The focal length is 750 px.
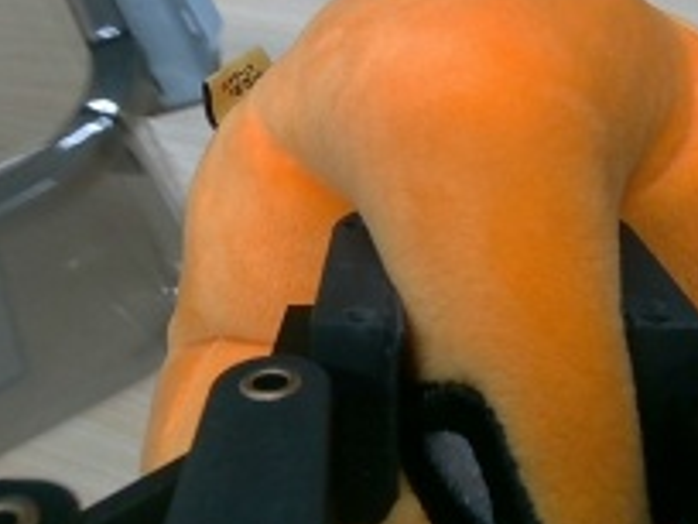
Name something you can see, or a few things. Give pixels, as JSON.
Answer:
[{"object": "plush", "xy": [508, 128]}]

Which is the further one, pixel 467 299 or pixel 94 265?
pixel 94 265

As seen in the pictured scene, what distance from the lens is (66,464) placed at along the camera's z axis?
0.268 metres

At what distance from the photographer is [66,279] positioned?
21.0 cm

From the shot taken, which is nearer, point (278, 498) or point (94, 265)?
point (278, 498)

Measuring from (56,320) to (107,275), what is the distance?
0.070ft

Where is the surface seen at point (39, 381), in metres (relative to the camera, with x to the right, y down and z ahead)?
(-0.097, 0.037, 0.246)

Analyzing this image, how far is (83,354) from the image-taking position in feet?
0.802

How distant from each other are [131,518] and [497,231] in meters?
0.041

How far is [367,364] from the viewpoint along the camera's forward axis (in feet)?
0.239

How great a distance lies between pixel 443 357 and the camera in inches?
2.90

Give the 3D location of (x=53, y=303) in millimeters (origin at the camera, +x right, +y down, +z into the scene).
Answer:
(-82, 11, 215)

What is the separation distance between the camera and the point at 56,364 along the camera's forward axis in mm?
242

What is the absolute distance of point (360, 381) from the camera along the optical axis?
7.3 cm

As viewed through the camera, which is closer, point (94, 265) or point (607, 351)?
point (607, 351)

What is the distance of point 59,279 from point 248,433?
160 millimetres

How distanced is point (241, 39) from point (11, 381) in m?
0.188

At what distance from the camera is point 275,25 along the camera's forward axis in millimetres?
351
